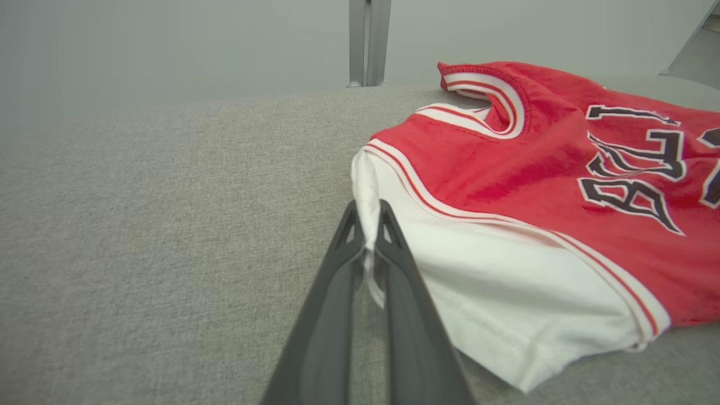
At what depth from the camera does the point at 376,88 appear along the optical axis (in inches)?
12.51

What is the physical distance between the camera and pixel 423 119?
0.648 feet

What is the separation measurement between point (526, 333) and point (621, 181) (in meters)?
0.143

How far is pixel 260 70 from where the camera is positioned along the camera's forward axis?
0.554 m

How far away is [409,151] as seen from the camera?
16.7 centimetres

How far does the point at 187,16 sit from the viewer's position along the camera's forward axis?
0.462 metres

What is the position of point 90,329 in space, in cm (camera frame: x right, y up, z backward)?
(-11.9, -6.1, -11.6)

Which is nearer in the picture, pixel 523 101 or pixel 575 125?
pixel 575 125

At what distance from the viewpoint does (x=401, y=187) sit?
0.151m

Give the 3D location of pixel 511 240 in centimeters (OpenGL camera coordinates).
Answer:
(7.1, -2.2, -12.8)

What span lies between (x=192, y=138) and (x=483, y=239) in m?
0.225

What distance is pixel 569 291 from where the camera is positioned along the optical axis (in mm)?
111

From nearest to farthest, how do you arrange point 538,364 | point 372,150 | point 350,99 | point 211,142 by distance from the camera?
point 538,364 → point 372,150 → point 211,142 → point 350,99

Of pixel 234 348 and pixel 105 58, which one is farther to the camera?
pixel 105 58

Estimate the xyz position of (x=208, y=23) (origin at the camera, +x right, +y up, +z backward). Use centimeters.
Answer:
(-26.7, 30.1, -47.8)

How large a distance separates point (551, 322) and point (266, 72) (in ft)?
1.979

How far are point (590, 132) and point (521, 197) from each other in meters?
0.106

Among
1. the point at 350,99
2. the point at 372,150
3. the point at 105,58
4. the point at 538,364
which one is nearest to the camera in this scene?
the point at 538,364

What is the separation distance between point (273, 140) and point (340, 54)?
0.429m

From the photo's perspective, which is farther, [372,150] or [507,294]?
[372,150]

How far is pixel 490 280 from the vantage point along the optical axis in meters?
0.111

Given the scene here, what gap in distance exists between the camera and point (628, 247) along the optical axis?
13.8 cm

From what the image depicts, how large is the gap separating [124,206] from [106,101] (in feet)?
1.728
